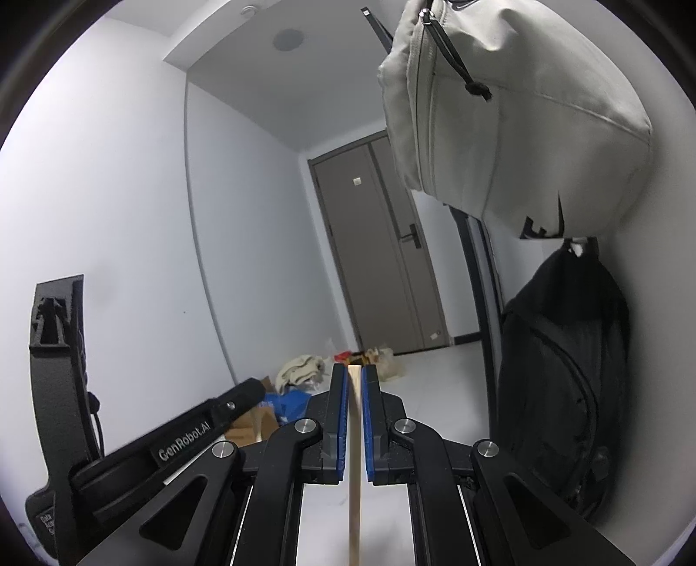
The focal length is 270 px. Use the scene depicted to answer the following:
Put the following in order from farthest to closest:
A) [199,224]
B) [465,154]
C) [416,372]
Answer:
[416,372]
[199,224]
[465,154]

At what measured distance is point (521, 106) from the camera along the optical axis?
0.10 meters

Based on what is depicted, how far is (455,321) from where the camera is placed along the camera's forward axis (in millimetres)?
2172

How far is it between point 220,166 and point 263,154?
0.59 metres

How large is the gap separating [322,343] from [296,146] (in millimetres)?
1909

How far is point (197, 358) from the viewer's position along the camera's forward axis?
1.03 m

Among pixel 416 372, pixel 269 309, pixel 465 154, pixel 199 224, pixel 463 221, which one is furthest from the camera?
pixel 416 372

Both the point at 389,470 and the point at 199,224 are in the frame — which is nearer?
the point at 389,470

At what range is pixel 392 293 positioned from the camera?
2.33 metres

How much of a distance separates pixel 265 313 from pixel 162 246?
29.38 inches

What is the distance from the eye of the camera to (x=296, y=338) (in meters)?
1.78

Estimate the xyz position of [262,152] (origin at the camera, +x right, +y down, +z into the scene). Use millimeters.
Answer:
(-739, -1213, 1811)

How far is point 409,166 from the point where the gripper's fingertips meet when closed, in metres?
0.16

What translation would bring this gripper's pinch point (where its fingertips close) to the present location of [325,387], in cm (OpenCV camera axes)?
(-16.3, 42.4, 129.3)

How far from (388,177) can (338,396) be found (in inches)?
92.04

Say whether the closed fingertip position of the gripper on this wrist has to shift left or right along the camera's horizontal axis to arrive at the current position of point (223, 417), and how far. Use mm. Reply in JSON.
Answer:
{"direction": "left", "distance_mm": 84}

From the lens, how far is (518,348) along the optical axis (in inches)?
10.49

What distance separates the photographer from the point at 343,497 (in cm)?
82.9

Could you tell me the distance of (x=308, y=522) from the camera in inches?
28.14

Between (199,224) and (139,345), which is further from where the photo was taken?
(199,224)

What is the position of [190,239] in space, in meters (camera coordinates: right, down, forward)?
(-0.803, -0.314, 1.109)

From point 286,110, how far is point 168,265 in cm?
187.6

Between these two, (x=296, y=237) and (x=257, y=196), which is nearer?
(x=257, y=196)

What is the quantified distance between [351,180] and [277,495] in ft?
8.17

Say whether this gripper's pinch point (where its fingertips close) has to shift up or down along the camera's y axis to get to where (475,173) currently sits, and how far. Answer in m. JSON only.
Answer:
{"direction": "up", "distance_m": 0.125}

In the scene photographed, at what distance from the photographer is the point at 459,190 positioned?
0.18m

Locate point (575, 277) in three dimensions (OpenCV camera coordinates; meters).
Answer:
(0.233, -0.028, 0.210)
